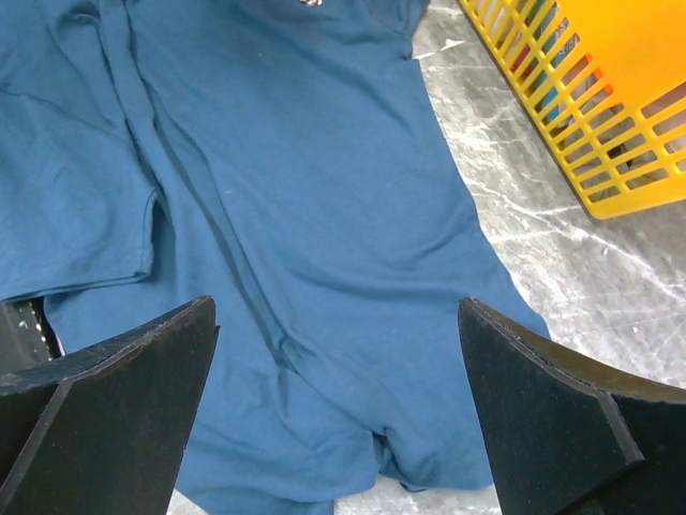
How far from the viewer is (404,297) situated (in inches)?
14.50

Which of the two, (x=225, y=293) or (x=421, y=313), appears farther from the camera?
(x=421, y=313)

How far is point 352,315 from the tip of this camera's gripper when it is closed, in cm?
21.5

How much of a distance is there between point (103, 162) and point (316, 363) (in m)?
0.243

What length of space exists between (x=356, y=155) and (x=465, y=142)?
0.363 feet

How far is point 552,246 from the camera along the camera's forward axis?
40.0 centimetres

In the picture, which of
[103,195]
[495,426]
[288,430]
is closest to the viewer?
[495,426]

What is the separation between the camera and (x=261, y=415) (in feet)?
1.085

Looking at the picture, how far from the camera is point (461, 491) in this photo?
34.4cm

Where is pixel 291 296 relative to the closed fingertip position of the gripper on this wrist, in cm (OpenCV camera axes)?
(-4.5, 1.7, 20.8)

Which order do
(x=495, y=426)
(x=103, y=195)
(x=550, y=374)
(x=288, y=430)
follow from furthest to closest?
(x=103, y=195) → (x=288, y=430) → (x=495, y=426) → (x=550, y=374)

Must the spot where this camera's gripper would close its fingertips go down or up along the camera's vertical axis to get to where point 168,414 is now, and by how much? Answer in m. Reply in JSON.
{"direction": "down", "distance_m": 0.024}

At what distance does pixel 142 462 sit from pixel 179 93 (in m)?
0.366

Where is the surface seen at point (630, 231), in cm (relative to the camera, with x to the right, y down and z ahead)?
(27.6, -2.4, 41.2)

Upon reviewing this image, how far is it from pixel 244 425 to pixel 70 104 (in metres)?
0.314

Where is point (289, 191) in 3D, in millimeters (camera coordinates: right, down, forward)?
(-55, -57, 378)

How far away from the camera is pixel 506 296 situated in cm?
37.5

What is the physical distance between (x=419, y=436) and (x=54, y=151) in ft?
1.265

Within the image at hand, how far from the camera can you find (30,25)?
379 millimetres

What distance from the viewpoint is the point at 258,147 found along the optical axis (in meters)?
0.384

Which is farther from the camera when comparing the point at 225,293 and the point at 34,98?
the point at 34,98

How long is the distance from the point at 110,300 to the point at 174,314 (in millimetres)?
265

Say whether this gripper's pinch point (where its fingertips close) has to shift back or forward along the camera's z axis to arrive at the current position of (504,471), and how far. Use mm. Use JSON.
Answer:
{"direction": "back", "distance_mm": 44}

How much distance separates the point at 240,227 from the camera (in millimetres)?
355

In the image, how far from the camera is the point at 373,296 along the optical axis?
0.366m

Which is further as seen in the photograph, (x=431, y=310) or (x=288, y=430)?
(x=431, y=310)

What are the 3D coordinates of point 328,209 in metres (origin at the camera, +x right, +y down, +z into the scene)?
(-0.020, -0.041, 0.379)
